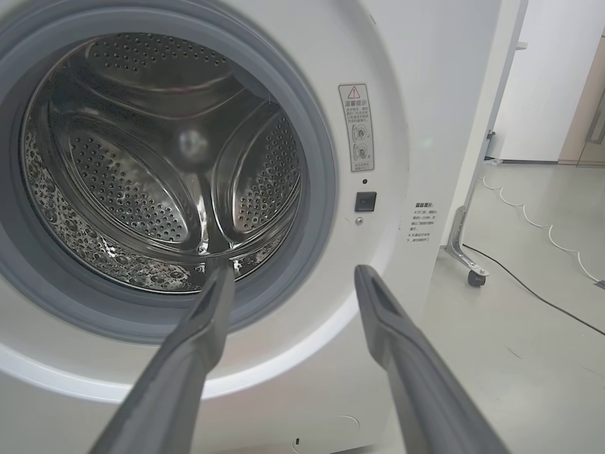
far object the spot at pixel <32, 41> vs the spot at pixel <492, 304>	spot at pixel <492, 304>
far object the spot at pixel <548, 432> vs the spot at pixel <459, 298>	spot at pixel <459, 298>
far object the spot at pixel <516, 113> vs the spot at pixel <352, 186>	spot at pixel <516, 113>
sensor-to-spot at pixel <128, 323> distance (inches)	12
